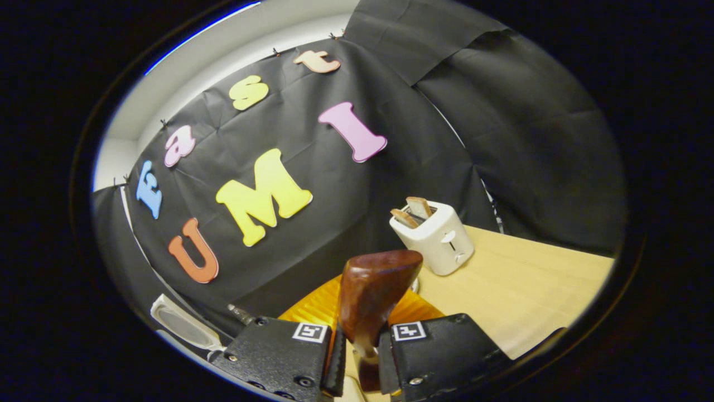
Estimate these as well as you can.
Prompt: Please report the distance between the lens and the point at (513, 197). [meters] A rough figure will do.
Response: 0.64 m

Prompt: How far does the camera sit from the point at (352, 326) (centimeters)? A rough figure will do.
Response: 6 cm

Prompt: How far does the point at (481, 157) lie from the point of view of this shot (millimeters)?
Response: 699 mm

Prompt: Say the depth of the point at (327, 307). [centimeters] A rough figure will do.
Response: 9 cm

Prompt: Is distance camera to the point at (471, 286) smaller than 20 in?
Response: Yep

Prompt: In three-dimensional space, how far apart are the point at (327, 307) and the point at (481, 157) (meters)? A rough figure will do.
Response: 0.93 m

